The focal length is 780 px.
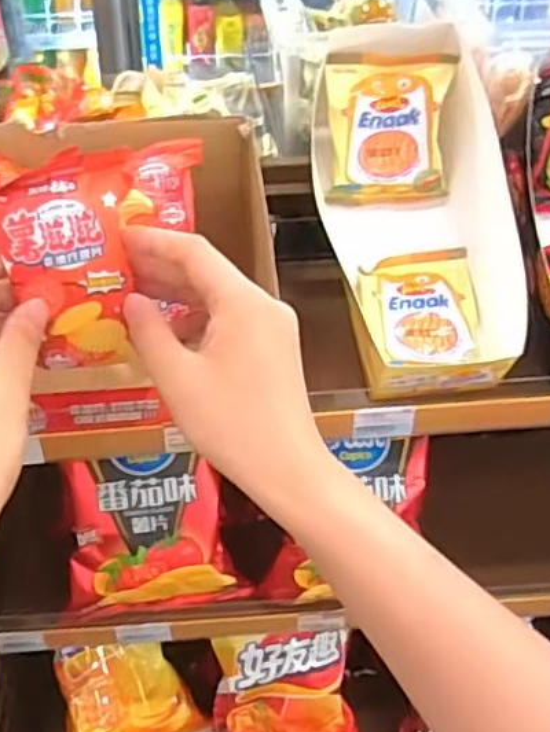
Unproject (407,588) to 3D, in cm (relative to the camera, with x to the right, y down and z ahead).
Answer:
(5.6, 9.7, 33.8)

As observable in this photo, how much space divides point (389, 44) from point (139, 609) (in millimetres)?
481

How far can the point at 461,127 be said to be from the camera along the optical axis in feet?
1.910

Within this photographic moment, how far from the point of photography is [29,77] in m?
0.765

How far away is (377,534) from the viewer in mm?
341

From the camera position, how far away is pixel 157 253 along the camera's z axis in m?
0.376

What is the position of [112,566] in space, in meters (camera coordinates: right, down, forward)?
(-0.132, 0.162, 0.613)

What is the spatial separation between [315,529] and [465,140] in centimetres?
35.1

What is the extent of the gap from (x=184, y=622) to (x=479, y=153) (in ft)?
1.446

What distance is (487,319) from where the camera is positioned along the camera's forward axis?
0.550m

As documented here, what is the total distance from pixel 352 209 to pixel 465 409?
0.566 feet

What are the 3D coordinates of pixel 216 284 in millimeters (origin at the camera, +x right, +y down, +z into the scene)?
(-28, -37, 359)

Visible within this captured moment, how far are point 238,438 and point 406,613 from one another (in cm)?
10.5

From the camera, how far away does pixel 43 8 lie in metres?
2.033

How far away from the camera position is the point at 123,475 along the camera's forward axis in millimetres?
603

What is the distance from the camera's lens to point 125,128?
1.885ft

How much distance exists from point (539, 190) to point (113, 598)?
0.457 metres

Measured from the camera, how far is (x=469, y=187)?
1.894 feet
